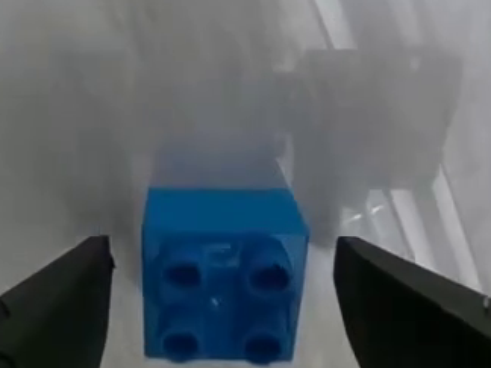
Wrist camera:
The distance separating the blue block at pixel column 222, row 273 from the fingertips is 0.012 metres.
